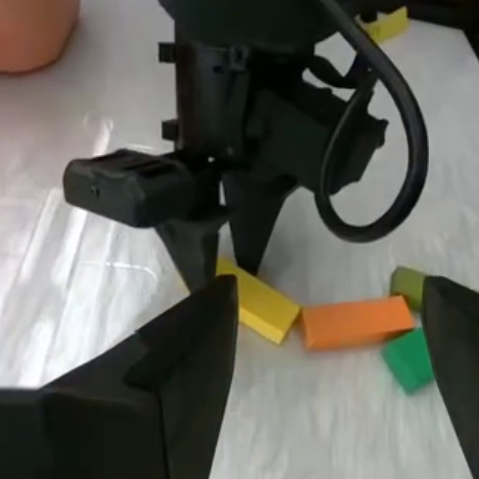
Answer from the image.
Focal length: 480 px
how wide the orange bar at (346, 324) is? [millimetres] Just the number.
26
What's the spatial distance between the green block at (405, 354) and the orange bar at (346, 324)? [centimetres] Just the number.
4.0
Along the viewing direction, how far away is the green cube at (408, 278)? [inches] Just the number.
13.1
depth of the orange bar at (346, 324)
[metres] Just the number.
0.298
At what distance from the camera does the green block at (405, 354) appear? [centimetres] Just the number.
29.5
